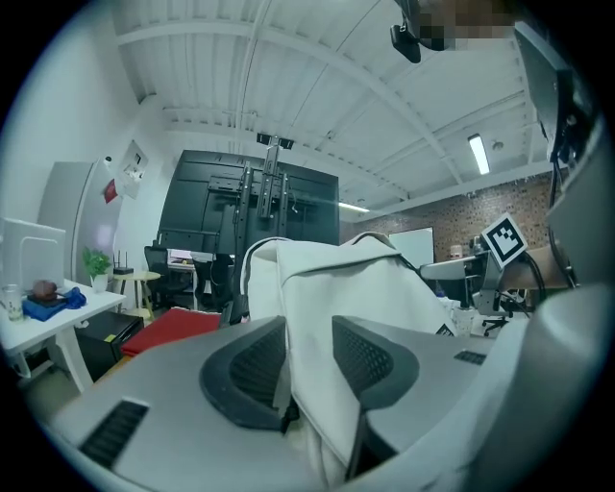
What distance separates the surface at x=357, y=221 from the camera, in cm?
About 513.5 centimeters.
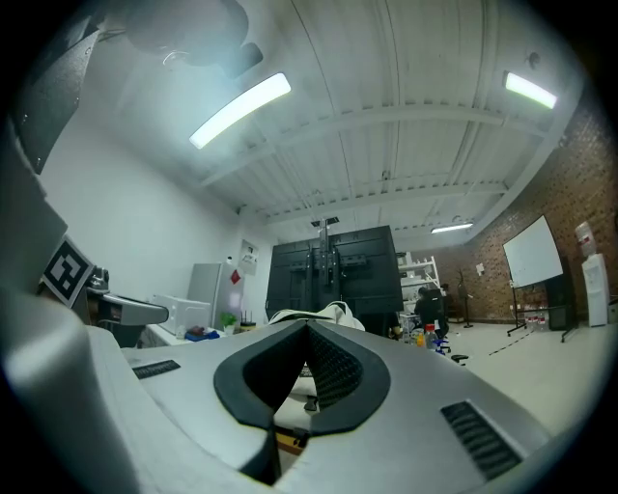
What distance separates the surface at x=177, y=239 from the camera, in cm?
About 159.9 centimeters.
